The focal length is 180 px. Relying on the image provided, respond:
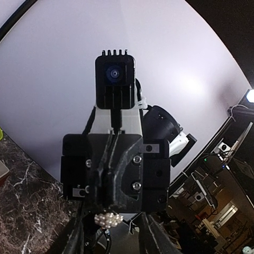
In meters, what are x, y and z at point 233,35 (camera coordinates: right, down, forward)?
(1.370, -1.134, 1.825)

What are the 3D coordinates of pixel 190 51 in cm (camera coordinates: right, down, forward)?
(27.9, -32.1, 70.3)

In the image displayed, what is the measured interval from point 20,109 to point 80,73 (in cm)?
29.0

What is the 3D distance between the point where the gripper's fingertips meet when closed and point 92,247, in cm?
47.8

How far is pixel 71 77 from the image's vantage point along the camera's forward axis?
2.176ft

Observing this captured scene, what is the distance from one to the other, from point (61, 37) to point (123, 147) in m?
0.683

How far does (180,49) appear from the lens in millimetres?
697

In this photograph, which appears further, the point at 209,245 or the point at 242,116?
the point at 209,245

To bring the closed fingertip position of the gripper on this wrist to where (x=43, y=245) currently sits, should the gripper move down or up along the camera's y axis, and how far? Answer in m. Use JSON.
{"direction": "down", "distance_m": 0.230}

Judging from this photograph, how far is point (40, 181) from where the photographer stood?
54.7 centimetres

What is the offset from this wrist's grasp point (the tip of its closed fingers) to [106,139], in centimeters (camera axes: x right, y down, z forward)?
(-0.8, -4.5, 4.6)

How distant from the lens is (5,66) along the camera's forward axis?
0.616 m

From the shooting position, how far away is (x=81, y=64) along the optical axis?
0.661m

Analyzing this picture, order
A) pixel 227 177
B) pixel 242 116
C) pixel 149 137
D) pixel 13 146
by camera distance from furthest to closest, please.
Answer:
1. pixel 227 177
2. pixel 242 116
3. pixel 13 146
4. pixel 149 137

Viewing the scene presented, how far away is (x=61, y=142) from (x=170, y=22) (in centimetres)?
67.8

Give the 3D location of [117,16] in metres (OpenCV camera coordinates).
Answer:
(-0.028, -0.449, 0.647)

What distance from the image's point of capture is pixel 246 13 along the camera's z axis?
56.40 inches

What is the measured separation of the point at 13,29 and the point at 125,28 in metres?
0.485

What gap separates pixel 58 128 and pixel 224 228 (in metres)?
5.059

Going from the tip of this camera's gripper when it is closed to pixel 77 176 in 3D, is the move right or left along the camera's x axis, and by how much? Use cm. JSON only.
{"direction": "left", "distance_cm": 3.9}

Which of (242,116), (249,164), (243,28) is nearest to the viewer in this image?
(242,116)

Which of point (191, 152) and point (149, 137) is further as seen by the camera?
point (191, 152)

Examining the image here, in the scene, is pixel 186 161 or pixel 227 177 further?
pixel 227 177

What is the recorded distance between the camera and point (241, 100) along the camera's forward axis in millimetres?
748

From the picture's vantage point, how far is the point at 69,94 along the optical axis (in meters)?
0.672

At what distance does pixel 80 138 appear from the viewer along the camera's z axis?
0.162 meters

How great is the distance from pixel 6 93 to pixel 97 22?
479mm
